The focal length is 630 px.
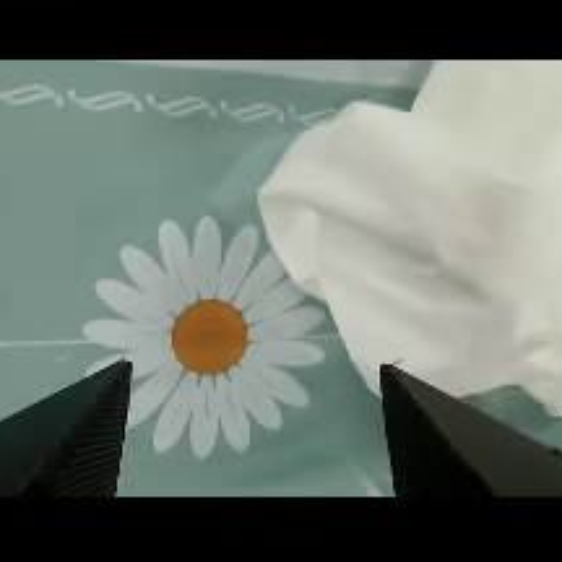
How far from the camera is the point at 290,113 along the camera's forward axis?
12.16 inches

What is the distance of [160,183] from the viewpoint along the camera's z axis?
290 mm

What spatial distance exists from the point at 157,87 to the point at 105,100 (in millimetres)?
25

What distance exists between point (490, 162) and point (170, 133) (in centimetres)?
17.3

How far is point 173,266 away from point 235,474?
0.109m

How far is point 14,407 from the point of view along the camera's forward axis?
0.906 ft

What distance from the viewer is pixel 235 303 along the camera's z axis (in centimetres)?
30.4

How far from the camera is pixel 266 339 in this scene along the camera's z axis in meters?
0.311

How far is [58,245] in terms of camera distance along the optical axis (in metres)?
0.277

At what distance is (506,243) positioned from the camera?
34.2 centimetres

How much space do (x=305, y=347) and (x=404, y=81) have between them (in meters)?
0.147

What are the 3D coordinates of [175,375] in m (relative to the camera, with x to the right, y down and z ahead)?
(-0.050, 0.045, 0.297)

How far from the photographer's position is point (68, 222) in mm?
278

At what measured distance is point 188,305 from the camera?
11.70 inches

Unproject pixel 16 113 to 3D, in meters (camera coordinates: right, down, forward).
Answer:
(-0.115, -0.073, 0.269)

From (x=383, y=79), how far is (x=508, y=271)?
123 millimetres

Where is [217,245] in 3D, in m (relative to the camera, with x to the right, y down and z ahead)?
(-0.031, -0.017, 0.300)
